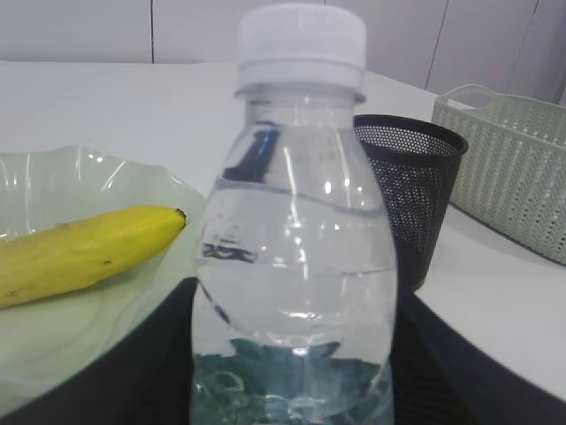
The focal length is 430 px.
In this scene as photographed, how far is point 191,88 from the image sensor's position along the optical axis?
2.291 ft

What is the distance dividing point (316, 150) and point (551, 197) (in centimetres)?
32.6

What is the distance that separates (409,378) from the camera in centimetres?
9.3

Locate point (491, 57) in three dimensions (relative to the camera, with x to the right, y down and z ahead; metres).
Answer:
(0.560, -0.378, 1.181)

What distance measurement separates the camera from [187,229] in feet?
0.918

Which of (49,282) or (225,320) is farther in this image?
(49,282)

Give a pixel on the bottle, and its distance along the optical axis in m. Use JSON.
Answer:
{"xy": [296, 257], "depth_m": 0.094}

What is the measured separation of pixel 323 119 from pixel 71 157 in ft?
0.965

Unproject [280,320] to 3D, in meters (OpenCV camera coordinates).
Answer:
(0.000, 0.026, 0.091)

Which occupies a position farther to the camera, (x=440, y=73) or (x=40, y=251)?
(x=440, y=73)

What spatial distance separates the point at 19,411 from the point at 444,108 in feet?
1.439

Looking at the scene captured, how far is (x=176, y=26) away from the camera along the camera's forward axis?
83.4 cm

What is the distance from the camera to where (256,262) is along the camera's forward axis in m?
0.095

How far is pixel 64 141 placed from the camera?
462mm

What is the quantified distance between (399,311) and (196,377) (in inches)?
1.85

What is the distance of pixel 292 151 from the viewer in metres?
0.100

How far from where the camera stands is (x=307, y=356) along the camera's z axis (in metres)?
0.090

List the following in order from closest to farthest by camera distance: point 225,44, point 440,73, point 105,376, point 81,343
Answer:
point 105,376
point 81,343
point 225,44
point 440,73
